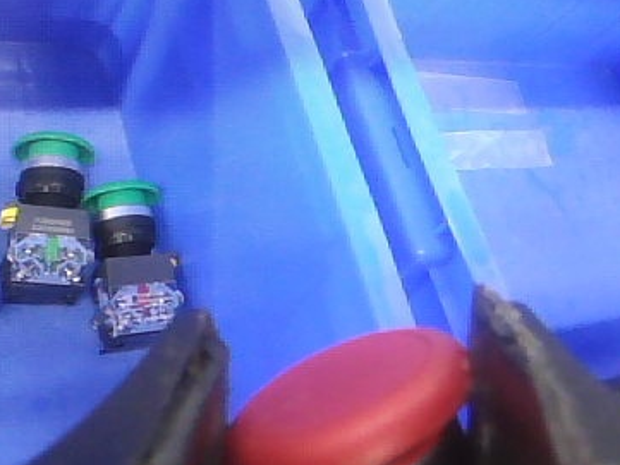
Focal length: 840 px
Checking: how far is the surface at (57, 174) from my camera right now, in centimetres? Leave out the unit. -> 41
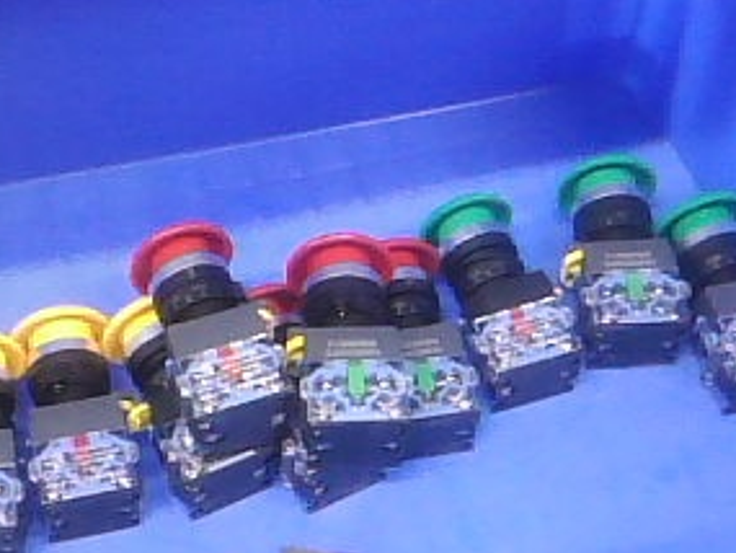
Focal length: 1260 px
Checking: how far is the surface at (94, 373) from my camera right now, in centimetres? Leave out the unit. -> 43
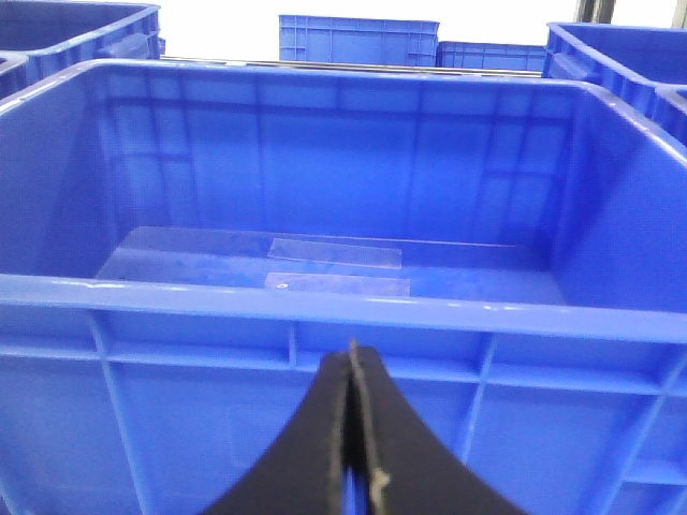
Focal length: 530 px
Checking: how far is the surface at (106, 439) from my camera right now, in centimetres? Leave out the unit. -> 22
